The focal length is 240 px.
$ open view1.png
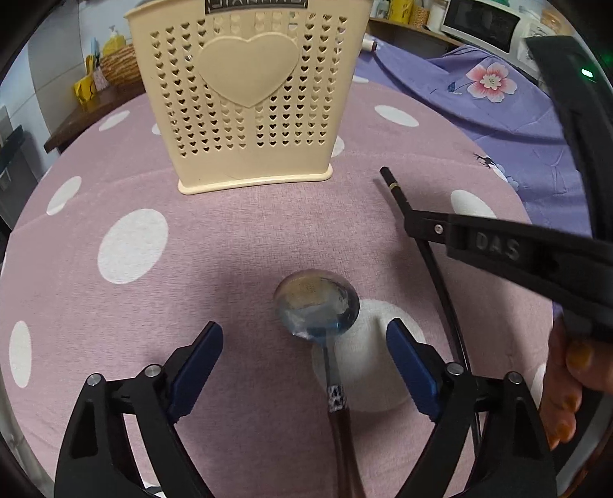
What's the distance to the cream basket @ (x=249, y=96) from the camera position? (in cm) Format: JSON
{"estimate_cm": 11.5}
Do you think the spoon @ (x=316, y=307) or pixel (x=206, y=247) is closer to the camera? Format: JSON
{"estimate": "spoon @ (x=316, y=307)"}
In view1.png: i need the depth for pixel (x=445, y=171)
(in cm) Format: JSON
{"estimate_cm": 22.8}
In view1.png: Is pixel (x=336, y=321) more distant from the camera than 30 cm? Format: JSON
{"estimate": false}
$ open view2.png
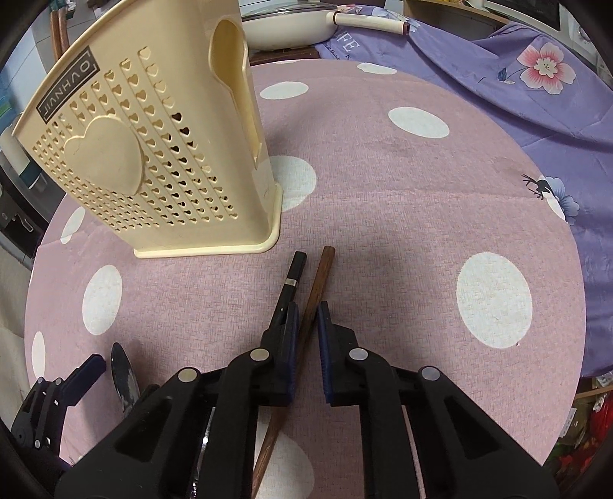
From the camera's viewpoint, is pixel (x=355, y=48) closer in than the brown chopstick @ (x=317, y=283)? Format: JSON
{"estimate": false}
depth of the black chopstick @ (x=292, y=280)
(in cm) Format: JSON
{"estimate_cm": 13.8}
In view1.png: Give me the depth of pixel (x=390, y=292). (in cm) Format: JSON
{"estimate_cm": 14.4}
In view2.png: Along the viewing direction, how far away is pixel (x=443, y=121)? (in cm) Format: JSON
{"estimate_cm": 21.6}
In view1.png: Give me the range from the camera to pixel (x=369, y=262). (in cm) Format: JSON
{"estimate_cm": 15.4}
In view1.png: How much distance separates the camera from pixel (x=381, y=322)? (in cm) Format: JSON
{"estimate_cm": 13.3}
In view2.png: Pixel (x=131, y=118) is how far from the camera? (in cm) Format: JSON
{"estimate_cm": 6.2}
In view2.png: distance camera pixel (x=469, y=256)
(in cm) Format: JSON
{"estimate_cm": 13.5}
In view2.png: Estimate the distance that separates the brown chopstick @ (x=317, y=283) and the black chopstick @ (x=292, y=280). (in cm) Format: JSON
{"estimate_cm": 1.5}
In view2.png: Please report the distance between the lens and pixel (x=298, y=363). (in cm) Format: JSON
{"estimate_cm": 11.8}
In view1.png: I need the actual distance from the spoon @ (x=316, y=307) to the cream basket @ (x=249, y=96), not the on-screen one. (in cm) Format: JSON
{"estimate_cm": 13.1}
